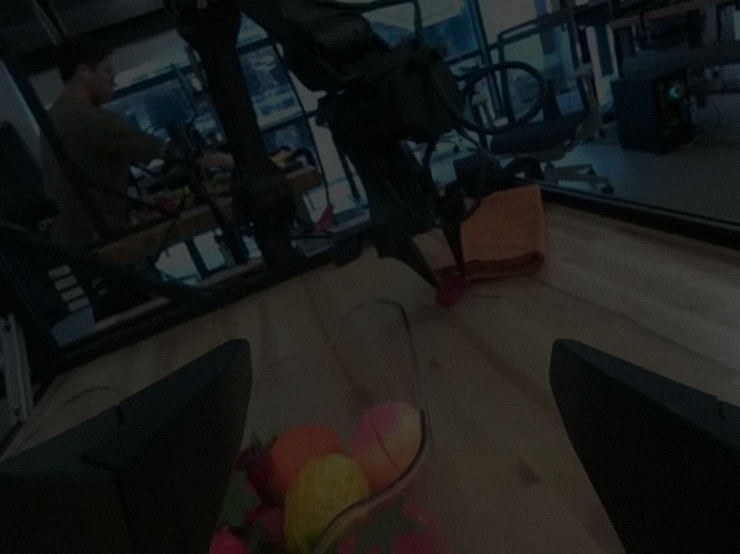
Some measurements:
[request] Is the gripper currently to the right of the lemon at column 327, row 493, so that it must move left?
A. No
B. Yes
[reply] B
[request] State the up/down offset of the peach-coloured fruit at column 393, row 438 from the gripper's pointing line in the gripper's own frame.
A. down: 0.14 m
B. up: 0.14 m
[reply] A
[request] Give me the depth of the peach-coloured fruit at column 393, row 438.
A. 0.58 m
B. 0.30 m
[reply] B
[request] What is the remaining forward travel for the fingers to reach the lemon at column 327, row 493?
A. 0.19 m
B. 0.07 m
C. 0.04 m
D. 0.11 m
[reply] D
